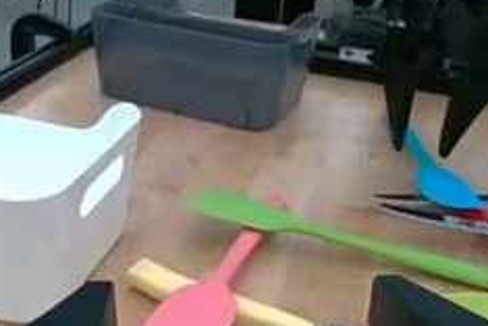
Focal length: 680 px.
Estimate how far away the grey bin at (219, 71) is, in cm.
60.8
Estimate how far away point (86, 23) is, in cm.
73.6
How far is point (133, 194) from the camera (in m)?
0.473
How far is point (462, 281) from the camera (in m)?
0.395
